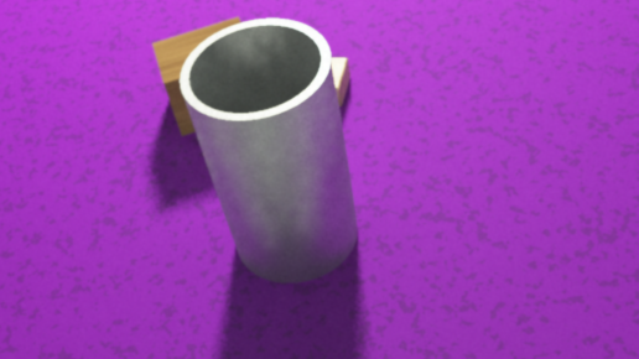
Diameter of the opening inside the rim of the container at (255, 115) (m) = 0.04
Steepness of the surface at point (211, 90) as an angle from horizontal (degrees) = 90
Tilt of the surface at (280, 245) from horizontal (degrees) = 89
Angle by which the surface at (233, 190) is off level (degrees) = 89
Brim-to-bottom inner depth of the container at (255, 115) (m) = 0.08
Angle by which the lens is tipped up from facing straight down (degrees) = 44
